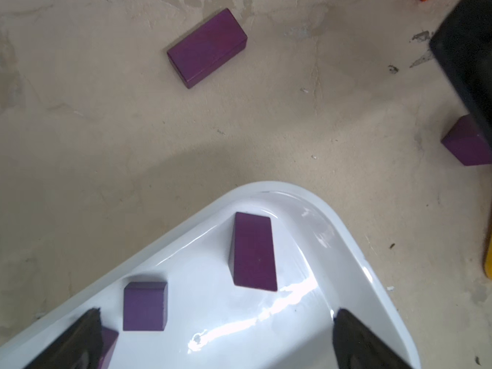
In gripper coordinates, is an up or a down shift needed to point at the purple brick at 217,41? You'd move up.
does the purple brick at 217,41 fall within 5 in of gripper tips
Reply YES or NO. NO.
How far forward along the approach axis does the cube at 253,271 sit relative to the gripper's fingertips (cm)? 5.9 cm.
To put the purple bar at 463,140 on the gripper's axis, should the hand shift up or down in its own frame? Go up.
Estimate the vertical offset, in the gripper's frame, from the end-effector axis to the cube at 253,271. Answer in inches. You'd move 1.5 in down.
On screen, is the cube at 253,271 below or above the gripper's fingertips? The cube at 253,271 appears above the gripper's fingertips in the photo.
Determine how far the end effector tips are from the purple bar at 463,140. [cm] That's about 22.5 cm.
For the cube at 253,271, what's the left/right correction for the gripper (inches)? It's 0.9 in to the right.
